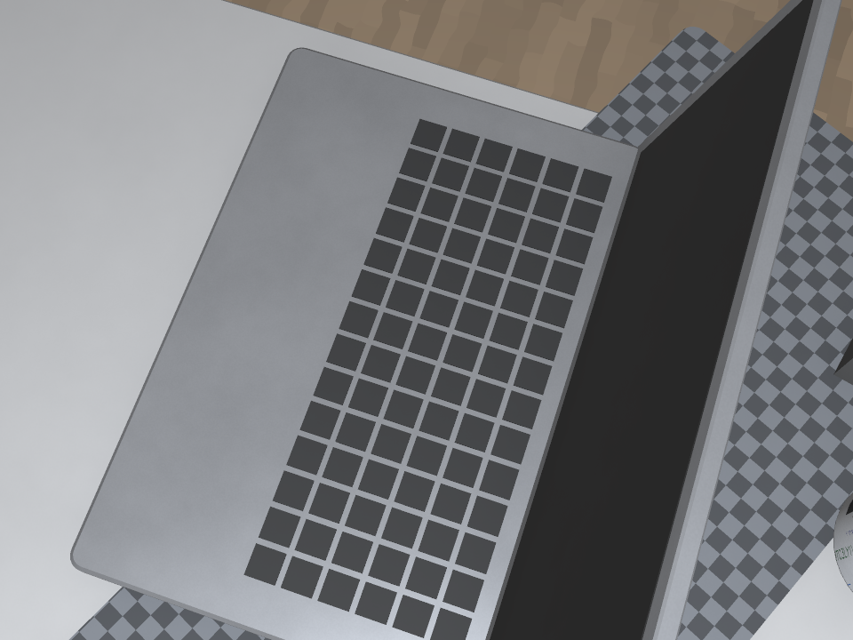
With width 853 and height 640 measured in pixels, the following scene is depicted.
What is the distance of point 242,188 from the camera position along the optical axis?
621 mm

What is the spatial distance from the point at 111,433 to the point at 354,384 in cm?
12.9

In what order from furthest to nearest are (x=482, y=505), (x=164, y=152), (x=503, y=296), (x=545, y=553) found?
1. (x=164, y=152)
2. (x=503, y=296)
3. (x=482, y=505)
4. (x=545, y=553)

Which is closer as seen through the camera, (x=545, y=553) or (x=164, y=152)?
(x=545, y=553)

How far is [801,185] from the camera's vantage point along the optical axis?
0.63 meters

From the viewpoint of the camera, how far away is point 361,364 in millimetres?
587

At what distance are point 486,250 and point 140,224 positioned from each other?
7.54 inches

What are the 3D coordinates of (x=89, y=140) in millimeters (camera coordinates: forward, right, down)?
(646, -191, -102)

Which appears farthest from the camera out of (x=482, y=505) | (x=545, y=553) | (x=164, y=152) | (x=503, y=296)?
(x=164, y=152)

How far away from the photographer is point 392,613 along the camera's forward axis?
54.6 cm

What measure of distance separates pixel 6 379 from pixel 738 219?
38.4 cm

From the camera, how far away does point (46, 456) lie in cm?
58.6

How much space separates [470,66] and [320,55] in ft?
2.62

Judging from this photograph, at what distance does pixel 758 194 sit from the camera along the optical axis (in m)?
0.43

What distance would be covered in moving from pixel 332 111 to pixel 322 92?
0.045 ft

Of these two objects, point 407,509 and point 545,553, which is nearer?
point 545,553

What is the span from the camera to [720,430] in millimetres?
389

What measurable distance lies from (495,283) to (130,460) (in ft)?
0.68

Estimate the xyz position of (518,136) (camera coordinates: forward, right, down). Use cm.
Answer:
(63.1, 5.1, -10.2)

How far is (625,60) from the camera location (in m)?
1.42

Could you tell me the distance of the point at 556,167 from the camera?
62.4 centimetres

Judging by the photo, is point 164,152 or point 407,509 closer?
point 407,509

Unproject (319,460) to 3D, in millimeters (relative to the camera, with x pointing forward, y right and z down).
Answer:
(570, -54, 70)
